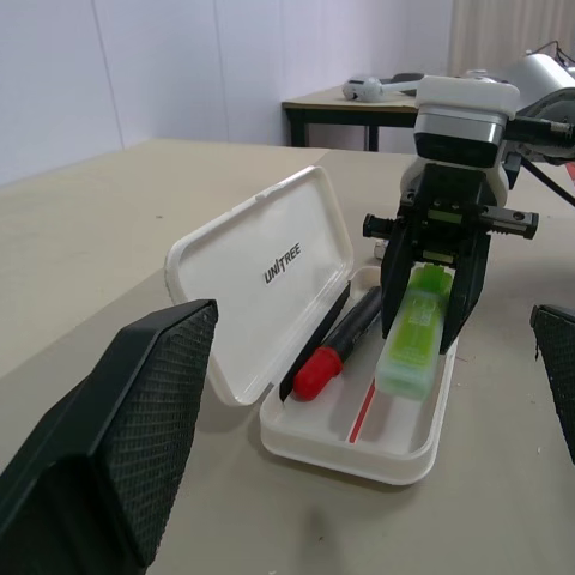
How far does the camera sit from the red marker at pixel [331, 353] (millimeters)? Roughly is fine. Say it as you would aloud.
two hundred sixty-seven millimetres
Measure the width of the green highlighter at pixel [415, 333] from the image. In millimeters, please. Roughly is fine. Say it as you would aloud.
twenty-four millimetres
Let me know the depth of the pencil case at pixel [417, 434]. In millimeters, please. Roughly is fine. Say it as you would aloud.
two hundred twenty-five millimetres
